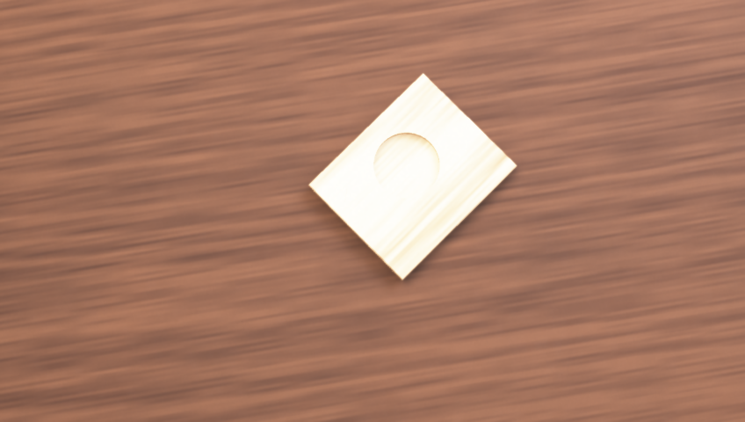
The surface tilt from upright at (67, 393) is 90 deg.
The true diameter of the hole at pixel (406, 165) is 0.03 m.
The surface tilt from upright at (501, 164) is 90 deg.
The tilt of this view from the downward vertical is 6 deg.
